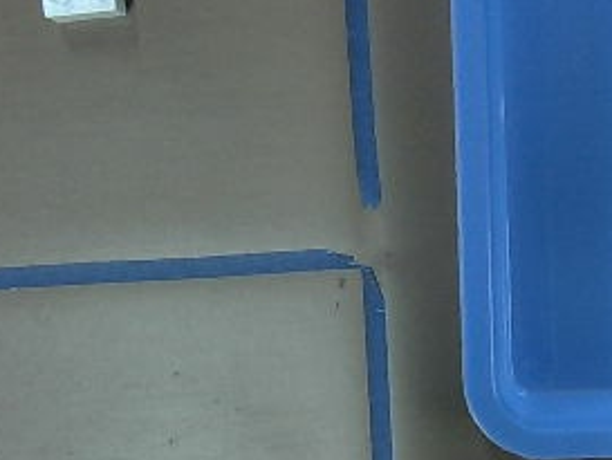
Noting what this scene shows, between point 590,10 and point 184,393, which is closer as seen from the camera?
point 590,10

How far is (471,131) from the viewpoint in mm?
450

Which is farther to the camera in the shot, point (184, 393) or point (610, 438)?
point (184, 393)

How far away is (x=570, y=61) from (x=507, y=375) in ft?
0.485

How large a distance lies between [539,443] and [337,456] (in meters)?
0.100

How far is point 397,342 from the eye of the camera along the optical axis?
0.492 m

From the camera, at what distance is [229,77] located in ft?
1.610

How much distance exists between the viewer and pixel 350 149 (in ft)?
1.599

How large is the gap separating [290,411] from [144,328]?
0.264ft

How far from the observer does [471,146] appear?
0.451 m

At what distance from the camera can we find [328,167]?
489 mm

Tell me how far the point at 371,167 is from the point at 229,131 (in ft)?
0.223

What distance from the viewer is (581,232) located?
1.571 feet

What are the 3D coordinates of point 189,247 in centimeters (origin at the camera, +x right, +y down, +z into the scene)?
(-5.5, 0.9, 49.8)

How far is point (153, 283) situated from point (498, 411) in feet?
0.570

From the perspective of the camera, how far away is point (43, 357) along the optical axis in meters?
0.508

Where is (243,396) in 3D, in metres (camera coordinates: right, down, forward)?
(-0.030, 0.080, 0.501)

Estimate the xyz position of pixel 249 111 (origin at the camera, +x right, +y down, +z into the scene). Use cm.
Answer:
(-2.6, -5.5, 49.1)

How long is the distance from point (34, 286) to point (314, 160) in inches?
5.78

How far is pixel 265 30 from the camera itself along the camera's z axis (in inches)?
19.19
